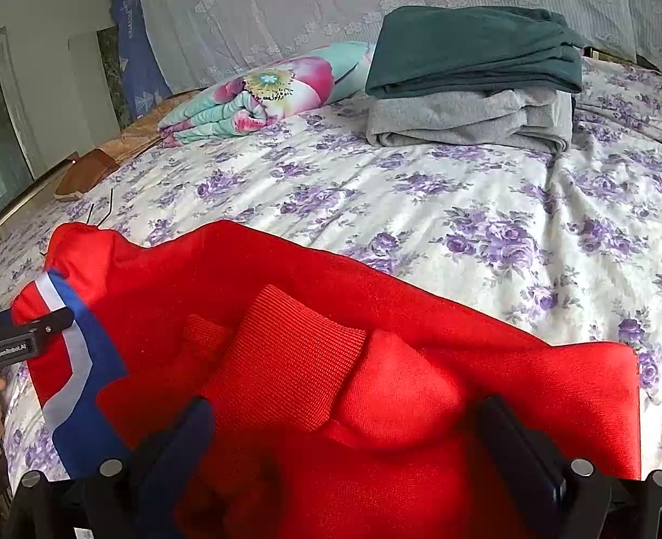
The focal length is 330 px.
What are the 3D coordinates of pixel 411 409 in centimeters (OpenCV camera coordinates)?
(2.6, 4.6, 10.0)

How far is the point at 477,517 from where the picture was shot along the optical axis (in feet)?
0.231

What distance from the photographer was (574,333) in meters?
0.122

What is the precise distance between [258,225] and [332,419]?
198 mm

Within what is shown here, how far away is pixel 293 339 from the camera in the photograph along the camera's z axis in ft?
0.382

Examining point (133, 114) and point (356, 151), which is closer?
point (356, 151)

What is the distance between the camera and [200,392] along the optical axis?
0.373ft

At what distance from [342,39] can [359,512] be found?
0.938 metres

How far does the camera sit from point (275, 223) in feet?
0.870

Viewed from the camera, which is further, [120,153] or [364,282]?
[120,153]

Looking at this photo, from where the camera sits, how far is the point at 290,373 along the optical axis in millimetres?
110

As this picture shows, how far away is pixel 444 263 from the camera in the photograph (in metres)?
0.174

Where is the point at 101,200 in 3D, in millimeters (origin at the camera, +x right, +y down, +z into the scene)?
(-426, -140, 501)

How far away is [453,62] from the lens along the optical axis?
27.9 cm

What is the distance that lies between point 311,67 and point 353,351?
0.599 metres

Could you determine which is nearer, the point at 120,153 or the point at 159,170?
the point at 159,170

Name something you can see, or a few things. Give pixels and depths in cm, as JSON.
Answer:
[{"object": "pants", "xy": [399, 337], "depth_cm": 11.5}]

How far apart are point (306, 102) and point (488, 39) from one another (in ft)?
1.152
